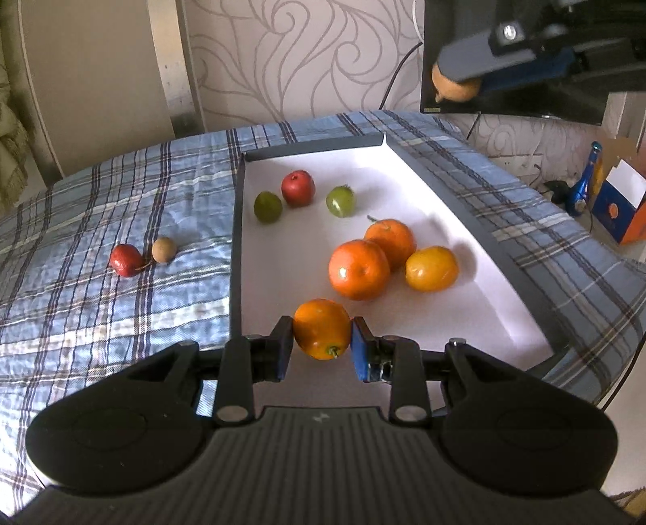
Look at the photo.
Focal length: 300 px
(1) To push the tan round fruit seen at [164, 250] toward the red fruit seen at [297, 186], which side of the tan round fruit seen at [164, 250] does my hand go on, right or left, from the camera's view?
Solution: left
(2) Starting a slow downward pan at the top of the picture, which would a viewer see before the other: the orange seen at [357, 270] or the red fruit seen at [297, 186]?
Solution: the red fruit
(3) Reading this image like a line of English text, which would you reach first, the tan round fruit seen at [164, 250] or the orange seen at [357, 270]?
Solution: the tan round fruit
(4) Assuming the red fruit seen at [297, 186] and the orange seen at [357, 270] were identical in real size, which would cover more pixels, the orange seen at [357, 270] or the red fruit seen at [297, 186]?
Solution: the orange
